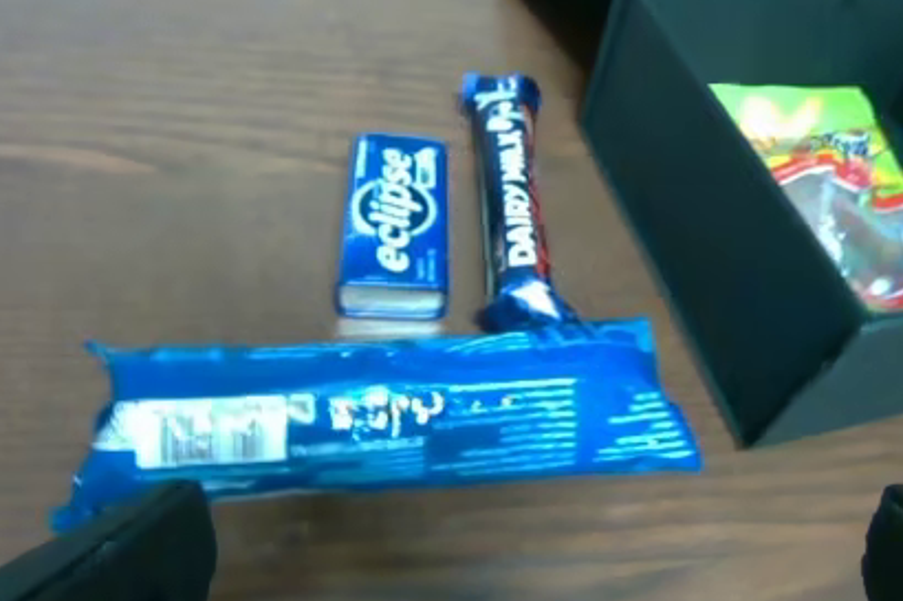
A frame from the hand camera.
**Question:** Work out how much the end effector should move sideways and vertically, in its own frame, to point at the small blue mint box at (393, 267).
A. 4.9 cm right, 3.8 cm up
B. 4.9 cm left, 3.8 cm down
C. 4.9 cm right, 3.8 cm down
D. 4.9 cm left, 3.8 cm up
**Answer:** B. 4.9 cm left, 3.8 cm down

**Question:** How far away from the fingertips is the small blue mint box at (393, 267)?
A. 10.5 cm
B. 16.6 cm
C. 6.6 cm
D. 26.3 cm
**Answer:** B. 16.6 cm

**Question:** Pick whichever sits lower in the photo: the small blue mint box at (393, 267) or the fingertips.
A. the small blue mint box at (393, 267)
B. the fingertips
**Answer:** B. the fingertips

